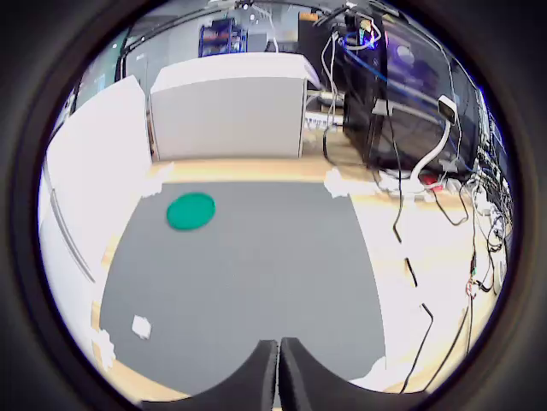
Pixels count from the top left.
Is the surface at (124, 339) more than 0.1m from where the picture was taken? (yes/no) Yes
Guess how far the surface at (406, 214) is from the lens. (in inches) 15
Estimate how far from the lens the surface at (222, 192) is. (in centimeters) 41
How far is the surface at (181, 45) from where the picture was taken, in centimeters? 282
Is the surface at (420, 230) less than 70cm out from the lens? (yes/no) Yes
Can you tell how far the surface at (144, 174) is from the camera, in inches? 18
